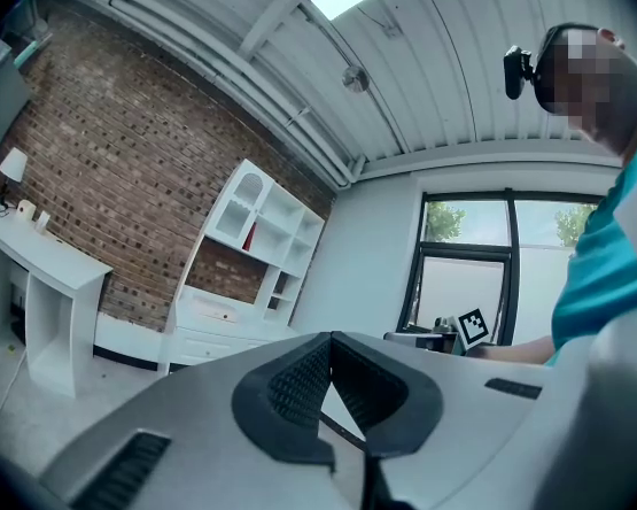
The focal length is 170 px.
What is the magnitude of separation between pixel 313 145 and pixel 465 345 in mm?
1956

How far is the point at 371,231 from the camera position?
1.78 m

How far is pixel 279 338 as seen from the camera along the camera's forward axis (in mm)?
1213

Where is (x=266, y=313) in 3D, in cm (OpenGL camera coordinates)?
(-52.6, -58.8, -168.6)

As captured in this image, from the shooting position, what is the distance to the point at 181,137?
1055mm

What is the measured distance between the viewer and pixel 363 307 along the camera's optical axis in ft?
5.05

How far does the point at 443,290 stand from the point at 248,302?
75.76 inches

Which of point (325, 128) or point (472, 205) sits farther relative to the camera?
point (325, 128)

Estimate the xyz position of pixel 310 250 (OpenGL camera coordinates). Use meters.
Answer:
(-0.084, 0.042, -1.793)

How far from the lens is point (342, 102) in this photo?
4.523 feet

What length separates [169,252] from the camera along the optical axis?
114.5 cm

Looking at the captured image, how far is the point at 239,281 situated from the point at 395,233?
157.6 cm

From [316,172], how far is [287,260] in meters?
1.19

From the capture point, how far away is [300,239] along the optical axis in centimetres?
164.9

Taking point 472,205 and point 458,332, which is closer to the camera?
point 458,332

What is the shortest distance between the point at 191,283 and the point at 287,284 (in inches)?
36.29

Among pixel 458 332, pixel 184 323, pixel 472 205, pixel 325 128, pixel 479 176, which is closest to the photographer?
pixel 458 332

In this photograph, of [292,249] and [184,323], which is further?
[292,249]

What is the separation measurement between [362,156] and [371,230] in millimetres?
1011

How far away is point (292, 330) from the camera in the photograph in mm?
1557

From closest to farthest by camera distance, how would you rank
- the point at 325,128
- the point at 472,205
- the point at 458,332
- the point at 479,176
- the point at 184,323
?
the point at 458,332 → the point at 184,323 → the point at 479,176 → the point at 472,205 → the point at 325,128

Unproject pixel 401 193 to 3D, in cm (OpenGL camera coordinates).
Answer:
(89.3, 66.9, -170.0)

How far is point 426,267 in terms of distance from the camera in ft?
5.25
